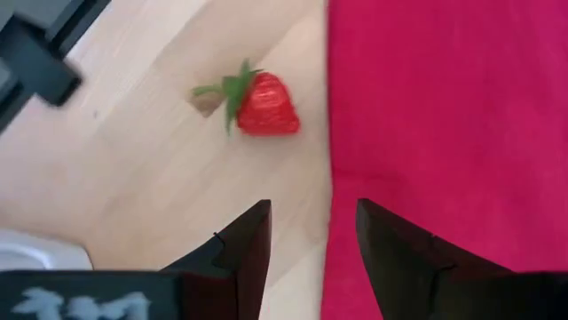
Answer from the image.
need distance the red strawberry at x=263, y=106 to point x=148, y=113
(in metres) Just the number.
0.079
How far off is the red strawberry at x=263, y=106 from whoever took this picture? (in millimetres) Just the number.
130
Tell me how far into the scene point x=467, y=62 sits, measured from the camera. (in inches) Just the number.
5.6
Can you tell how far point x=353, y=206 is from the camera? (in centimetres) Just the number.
15.3
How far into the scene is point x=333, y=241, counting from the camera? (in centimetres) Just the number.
15.5
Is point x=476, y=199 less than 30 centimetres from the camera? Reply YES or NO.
YES
